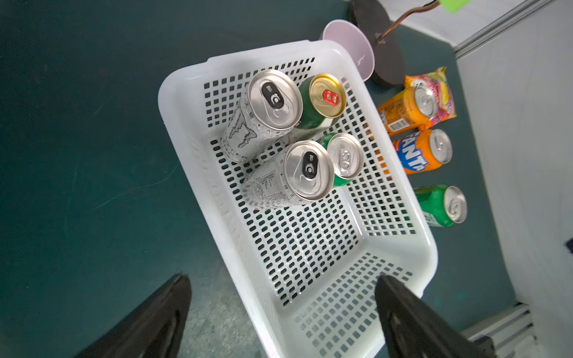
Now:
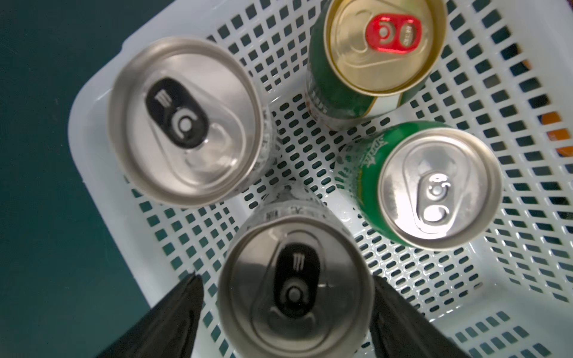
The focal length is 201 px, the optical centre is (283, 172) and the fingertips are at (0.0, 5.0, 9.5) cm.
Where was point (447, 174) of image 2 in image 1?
[347, 151]
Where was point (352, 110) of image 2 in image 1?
[314, 123]
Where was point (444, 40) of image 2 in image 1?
[345, 104]
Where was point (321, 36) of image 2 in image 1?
[308, 89]
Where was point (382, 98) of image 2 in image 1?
[327, 118]
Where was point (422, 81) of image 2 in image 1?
[339, 116]
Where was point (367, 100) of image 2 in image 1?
[322, 118]
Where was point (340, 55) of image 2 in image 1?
[314, 99]
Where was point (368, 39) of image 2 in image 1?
[323, 96]
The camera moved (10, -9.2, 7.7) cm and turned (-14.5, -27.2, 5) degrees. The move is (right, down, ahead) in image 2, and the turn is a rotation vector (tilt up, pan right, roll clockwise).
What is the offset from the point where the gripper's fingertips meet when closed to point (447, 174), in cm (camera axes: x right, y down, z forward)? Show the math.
Match in image 1: (347, 151)
Lens distortion: small
Corrected for the turn = (347, 151) rotated by (14.5, 27.2, -5) degrees = (490, 64)
Parallax in y = 64 - 174 = -110 px
Pixels from centre = 64 - 172 = -108 px
Depth = (focal length × move down - pixels from centre × move ahead) / parallax = (201 × (-9.2) - (-108) × 7.7) / (-110) = (-1849.2 - (-831.6)) / (-110) = -1017.6 / (-110) = 9.3 cm
Right of the camera = (x - centre x) × depth / focal length = (447 - 283) × 9.3 / 201 = 7.6 cm
Down from the camera = (y - centre y) × depth / focal length = (174 - 172) × 9.3 / 201 = 0.1 cm
Offset = (right, down, depth) - fingertips = (7.6, 0.1, 9.3) - (0.0, 5.0, 9.5) = (7.6, -4.9, -0.2) cm
Between the fingers? no
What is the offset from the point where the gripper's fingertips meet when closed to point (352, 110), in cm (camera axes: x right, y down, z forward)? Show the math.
Match in image 1: (314, 123)
Lens distortion: small
Corrected for the turn = (314, 123) rotated by (14.5, 27.2, -5) degrees = (432, 35)
Parallax in x = 432 - 352 = 80 px
Pixels from centre = 432 - 283 = 149 px
Depth = (focal length × move right - pixels from centre × move ahead) / parallax = (201 × 10 - 149 × 7.7) / 80 = (2010 - 1147.3) / 80 = 862.7 / 80 = 10.8 cm
Right of the camera ≈ 3.7 cm
Down from the camera ≈ -3.1 cm
Offset = (right, down, depth) - fingertips = (3.7, -3.1, 10.8) - (0.0, 5.0, 9.5) = (3.7, -8.1, 1.3) cm
Between the fingers? no
